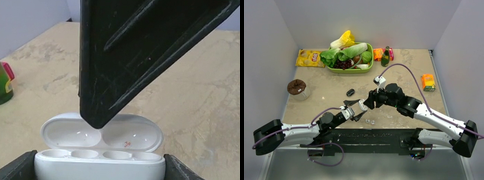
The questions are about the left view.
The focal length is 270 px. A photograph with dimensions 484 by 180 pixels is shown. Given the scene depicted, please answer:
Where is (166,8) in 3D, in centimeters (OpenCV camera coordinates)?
(1.9, -3.4, 11.6)

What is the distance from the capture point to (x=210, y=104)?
438 mm

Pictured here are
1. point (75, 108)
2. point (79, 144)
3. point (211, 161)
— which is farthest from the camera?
point (75, 108)

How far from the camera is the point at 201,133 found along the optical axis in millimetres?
390

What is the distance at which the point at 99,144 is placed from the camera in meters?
0.142

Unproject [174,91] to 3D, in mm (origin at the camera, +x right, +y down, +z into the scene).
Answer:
(98, 4, 484)

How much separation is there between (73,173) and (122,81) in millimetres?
49

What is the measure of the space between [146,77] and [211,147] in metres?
0.284

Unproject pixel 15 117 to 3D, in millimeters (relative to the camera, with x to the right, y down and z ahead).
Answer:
(-202, 53, 511)

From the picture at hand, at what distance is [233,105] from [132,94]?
352mm

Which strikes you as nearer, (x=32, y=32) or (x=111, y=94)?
(x=111, y=94)

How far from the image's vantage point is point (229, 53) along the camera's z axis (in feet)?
1.824

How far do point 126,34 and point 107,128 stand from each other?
5.1 cm

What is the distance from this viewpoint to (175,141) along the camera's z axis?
0.386 metres

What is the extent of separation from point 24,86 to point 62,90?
0.352 ft

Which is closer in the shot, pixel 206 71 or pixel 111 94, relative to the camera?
pixel 111 94

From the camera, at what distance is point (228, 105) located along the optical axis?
1.407 feet

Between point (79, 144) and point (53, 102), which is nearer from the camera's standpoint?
point (79, 144)

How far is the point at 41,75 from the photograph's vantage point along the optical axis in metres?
0.630

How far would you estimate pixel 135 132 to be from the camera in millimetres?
142

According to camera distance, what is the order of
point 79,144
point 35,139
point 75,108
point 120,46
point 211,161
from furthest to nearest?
1. point 75,108
2. point 35,139
3. point 211,161
4. point 79,144
5. point 120,46

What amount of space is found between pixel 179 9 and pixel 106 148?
7.7cm

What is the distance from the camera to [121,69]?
0.120 meters
